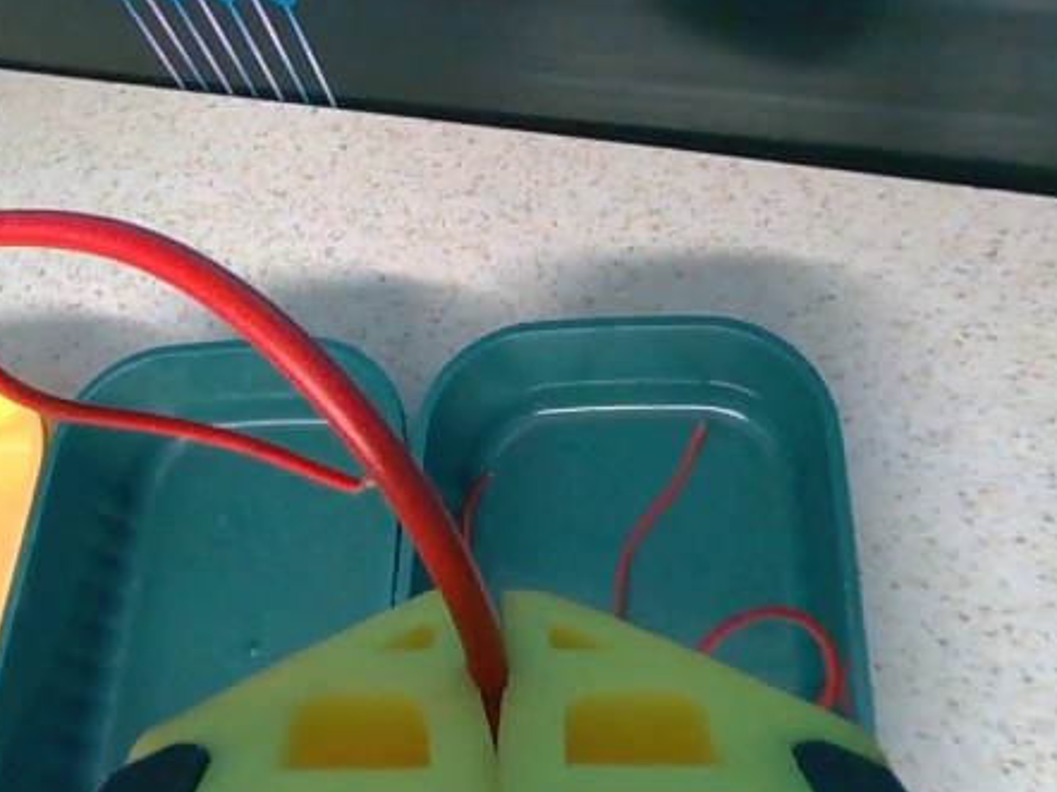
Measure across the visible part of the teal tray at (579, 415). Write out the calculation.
Physical span ~ 16.8 cm
Opposite edges: (431, 390), (851, 542)
Span in the image = sqrt((851 - 431)**2 + (542 - 390)**2) = 447 px
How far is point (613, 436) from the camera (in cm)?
42.4
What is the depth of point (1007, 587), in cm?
36.8
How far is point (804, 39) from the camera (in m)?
0.415
